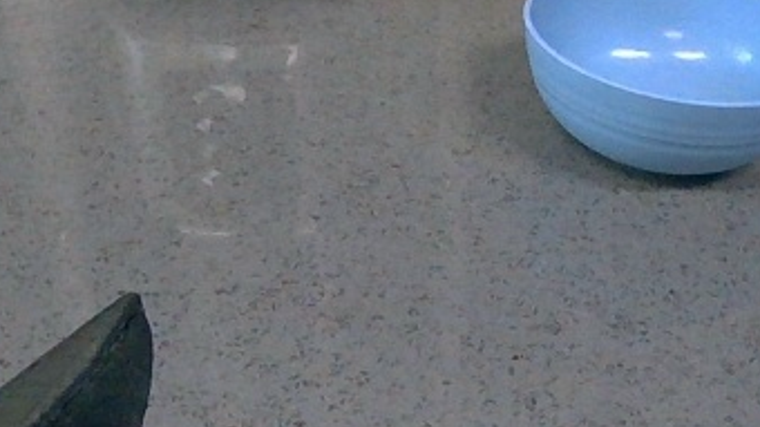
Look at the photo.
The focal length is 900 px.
> What is the current distance between the fingertips and the blue bowl at <678, 70>? Use a full sentence.
Measured from the fingertips, the blue bowl at <678, 70> is 14.1 inches away.
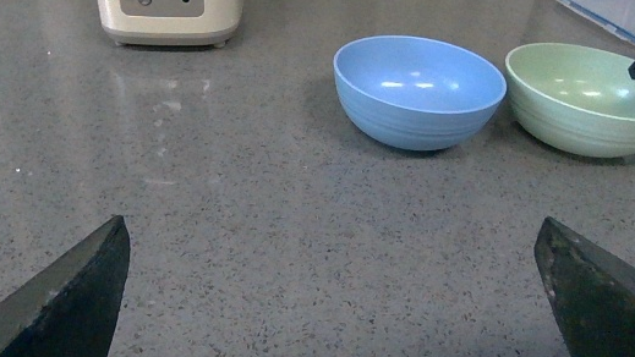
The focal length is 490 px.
> What is the current distance between the fingertips and the green bowl at <580, 91>? Use a full sentence.
Measured from the fingertips, the green bowl at <580, 91> is 17.3 inches away.
